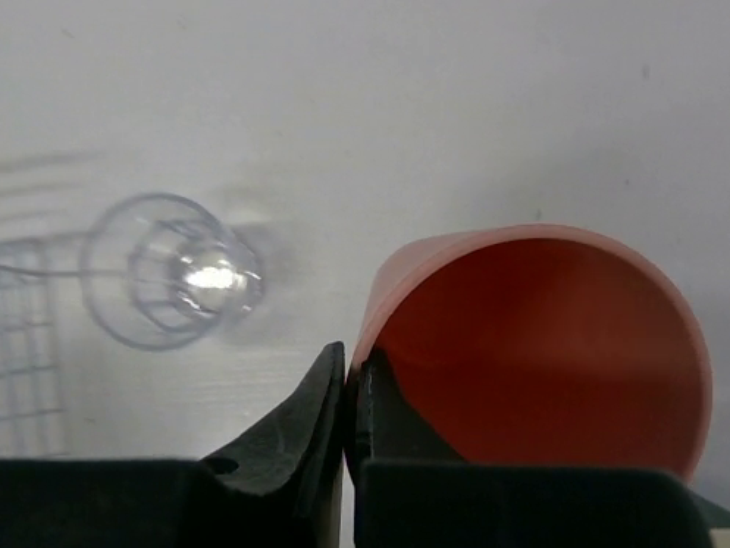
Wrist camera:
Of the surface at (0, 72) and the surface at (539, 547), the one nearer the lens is the surface at (539, 547).
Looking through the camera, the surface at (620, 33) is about 37.1 cm away.
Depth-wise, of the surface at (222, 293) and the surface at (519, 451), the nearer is the surface at (519, 451).
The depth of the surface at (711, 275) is 36.4 cm.
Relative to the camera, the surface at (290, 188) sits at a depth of 37.7 cm.
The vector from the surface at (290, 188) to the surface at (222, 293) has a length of 8.1 cm.
